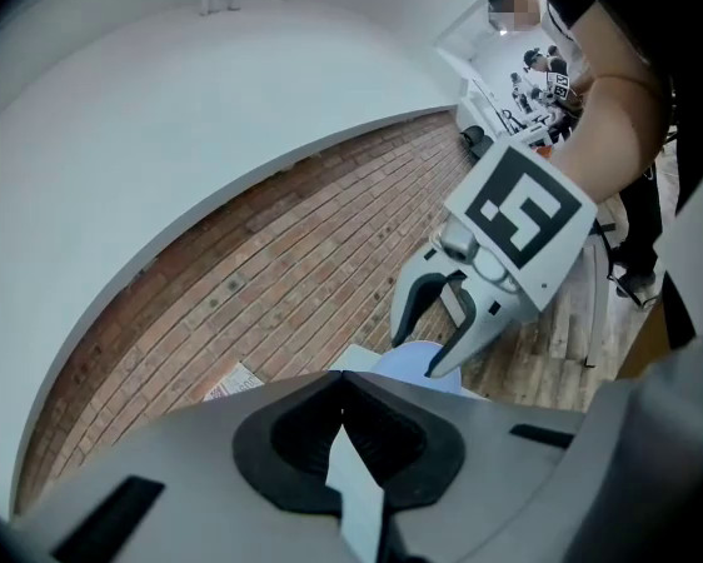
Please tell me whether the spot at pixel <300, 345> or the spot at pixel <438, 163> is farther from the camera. My answer is the spot at pixel <438, 163>.
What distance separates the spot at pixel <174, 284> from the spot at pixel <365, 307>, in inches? Roughly 28.1 inches.
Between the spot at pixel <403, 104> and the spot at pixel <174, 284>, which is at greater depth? The spot at pixel <403, 104> is the more distant one.
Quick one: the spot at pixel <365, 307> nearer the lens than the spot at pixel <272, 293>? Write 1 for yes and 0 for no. 0
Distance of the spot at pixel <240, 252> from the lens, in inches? Around 22.8 inches.
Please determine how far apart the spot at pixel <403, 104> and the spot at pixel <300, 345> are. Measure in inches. Straight line: 57.6 inches.
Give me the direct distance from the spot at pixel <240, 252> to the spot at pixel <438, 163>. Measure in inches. Best guess: 57.9 inches.
